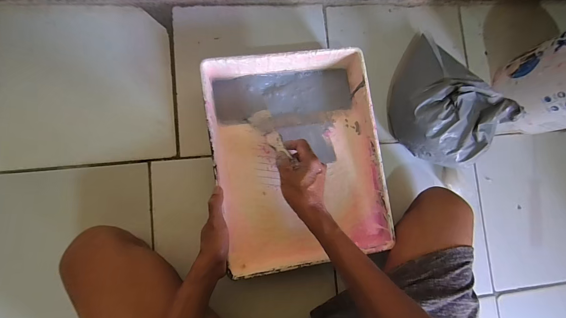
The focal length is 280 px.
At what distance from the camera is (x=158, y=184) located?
51.5cm

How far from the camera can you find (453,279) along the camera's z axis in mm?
382

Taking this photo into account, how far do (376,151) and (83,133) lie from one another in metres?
0.554

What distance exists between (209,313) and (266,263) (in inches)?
4.21

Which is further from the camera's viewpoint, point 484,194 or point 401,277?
point 484,194

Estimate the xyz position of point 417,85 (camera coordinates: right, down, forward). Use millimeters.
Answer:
(255, -139, 514)

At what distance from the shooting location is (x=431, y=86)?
0.495 metres

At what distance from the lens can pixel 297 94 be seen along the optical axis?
0.534m

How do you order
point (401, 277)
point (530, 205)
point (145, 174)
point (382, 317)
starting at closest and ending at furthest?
point (382, 317), point (401, 277), point (145, 174), point (530, 205)

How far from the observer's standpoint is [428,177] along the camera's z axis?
0.560 m

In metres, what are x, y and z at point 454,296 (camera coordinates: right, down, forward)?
(0.241, 0.194, 0.375)

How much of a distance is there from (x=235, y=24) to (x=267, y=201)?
355 mm

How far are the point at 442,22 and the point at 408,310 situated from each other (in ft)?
1.950

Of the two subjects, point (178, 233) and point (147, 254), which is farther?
point (178, 233)

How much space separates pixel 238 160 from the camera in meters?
0.484

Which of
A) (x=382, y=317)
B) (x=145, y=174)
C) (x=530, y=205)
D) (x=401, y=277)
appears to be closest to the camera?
(x=382, y=317)

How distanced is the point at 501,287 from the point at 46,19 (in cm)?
100.9

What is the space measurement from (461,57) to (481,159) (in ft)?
0.725

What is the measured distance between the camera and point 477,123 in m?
0.464

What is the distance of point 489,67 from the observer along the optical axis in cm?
59.2

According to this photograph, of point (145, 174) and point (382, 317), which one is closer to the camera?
point (382, 317)

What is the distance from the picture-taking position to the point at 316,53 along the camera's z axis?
1.566 feet

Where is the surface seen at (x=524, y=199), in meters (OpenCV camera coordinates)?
(0.516, 0.086, 0.565)
